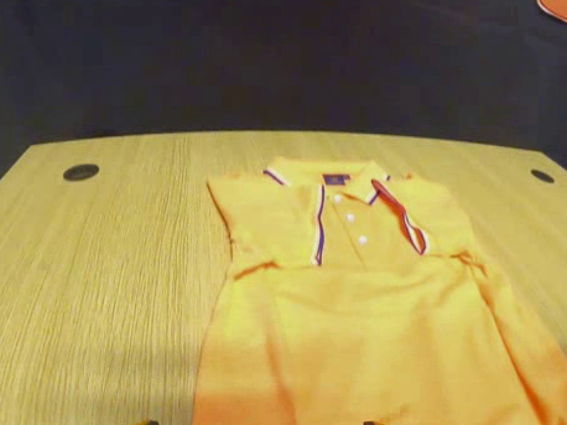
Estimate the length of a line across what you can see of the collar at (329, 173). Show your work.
Actual size: about 14.7 cm
Edge pixels: (272, 161), (372, 182)
Apparent size = sqrt((372 - 272)^2 + (182 - 161)^2) = 102 px
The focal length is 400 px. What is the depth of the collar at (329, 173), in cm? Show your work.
Depth = focal length * actual size / apparent size = 400 * 14.7 / 102 = 57.6 cm
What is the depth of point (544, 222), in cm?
50.5
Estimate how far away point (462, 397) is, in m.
0.273
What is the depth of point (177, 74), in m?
0.587
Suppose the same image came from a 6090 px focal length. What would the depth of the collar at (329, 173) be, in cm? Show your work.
Depth = focal length * actual size / apparent size = 6090 * 14.7 / 102 = 877.7 cm
